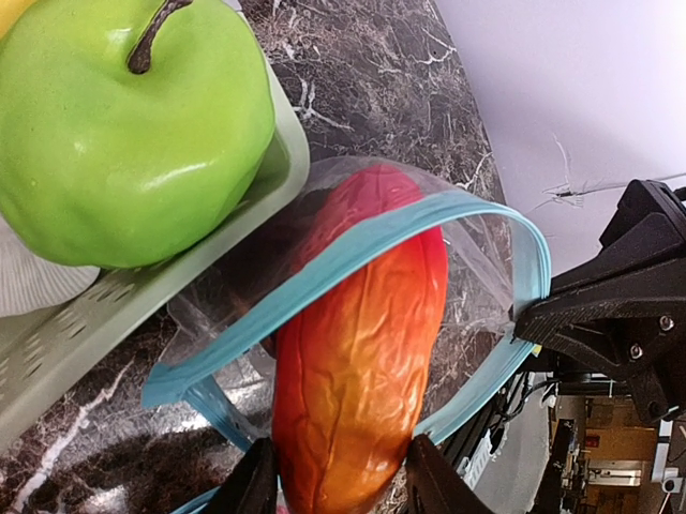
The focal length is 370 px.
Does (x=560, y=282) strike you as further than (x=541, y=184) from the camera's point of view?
No

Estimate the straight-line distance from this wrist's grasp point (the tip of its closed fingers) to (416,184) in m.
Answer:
0.08

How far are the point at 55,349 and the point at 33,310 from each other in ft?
0.22

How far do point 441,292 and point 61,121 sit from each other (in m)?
0.09

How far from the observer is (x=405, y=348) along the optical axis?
8.5cm

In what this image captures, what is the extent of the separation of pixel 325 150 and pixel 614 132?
524mm

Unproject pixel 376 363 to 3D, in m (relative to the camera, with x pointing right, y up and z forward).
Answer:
(0.010, -0.024, 0.081)

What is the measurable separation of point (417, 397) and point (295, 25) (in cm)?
26.5

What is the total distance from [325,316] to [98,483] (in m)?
0.14

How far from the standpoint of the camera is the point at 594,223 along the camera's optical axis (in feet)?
1.76

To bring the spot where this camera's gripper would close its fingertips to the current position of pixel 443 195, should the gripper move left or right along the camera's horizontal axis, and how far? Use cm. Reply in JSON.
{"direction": "right", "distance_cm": 2.6}

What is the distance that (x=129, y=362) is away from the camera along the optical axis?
14.1cm

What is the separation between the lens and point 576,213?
21.72 inches

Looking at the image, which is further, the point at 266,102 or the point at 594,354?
the point at 594,354

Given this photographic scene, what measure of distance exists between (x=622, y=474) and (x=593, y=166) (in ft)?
16.95

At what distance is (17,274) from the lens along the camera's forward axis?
9.9cm

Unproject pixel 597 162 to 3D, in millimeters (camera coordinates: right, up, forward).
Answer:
(442, 162, 492)

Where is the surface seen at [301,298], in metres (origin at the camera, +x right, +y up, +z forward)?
(-0.007, -0.008, 0.078)

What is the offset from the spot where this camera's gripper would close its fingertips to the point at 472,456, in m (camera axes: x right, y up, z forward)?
(0.165, -0.186, 0.288)

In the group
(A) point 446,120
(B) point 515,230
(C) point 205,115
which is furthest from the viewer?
(A) point 446,120

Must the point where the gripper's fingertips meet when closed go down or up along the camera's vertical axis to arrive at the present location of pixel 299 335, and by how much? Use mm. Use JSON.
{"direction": "up", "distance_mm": 36}

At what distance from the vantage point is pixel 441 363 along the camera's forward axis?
33.5cm

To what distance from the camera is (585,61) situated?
0.43 metres

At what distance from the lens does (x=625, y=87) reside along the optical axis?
0.41 metres

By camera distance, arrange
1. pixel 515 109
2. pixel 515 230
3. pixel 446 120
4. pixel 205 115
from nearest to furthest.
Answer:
pixel 205 115 → pixel 515 230 → pixel 446 120 → pixel 515 109

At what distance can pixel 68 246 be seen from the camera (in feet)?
0.20

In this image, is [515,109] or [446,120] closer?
[446,120]
